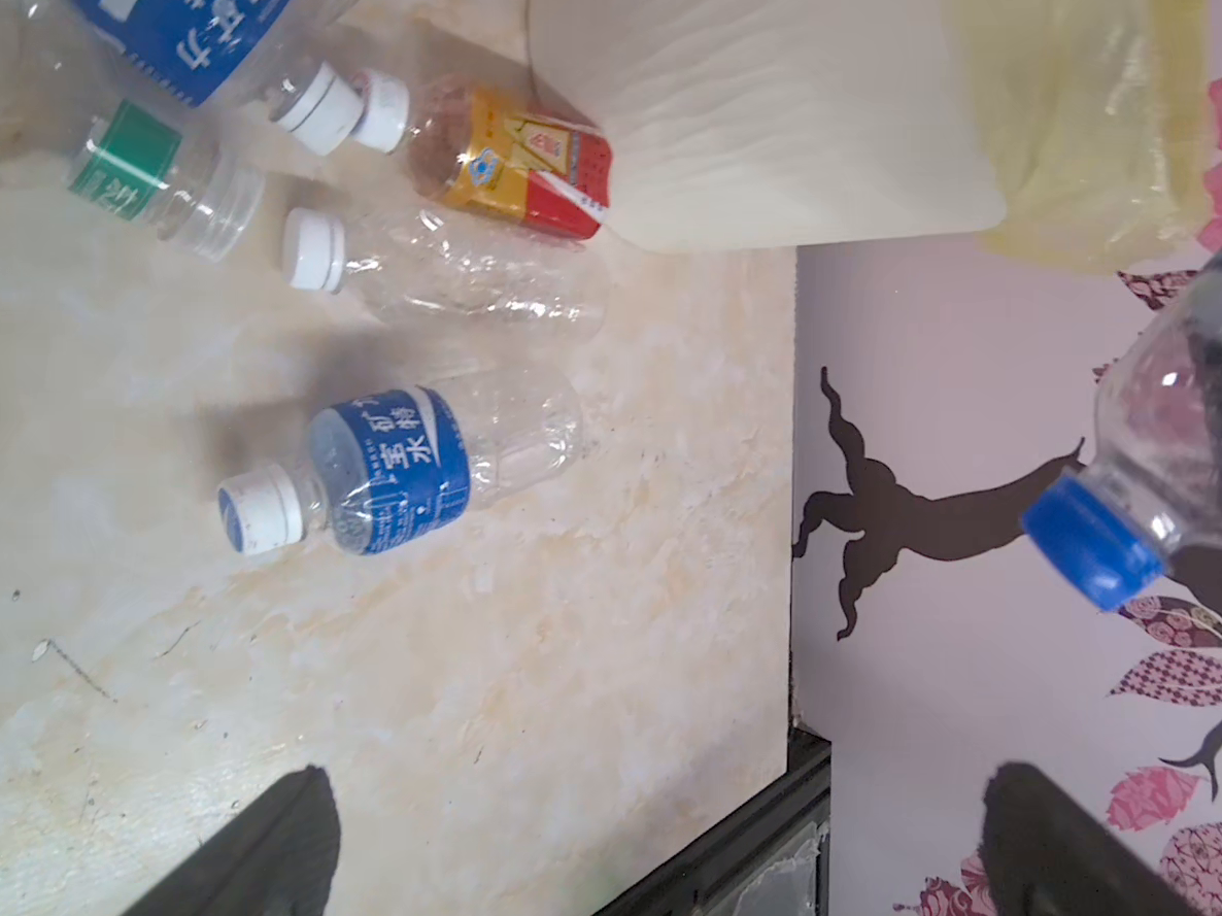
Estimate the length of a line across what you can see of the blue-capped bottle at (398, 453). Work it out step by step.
Physical size: about 6.0 cm
Edge pixels: (382, 393), (420, 535)
Size in pixels = sqrt((420 - 382)^2 + (535 - 393)^2) = 147 px
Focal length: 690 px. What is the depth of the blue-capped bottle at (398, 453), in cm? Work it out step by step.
Depth = focal length * physical size / size in pixels = 690 * 6.0 / 147 = 28.2 cm
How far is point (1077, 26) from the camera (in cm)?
22.8
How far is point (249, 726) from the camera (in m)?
0.30
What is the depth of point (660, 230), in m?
0.43
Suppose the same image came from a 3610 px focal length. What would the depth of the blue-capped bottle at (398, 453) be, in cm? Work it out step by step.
Depth = focal length * physical size / size in pixels = 3610 * 6.0 / 147 = 147.3 cm
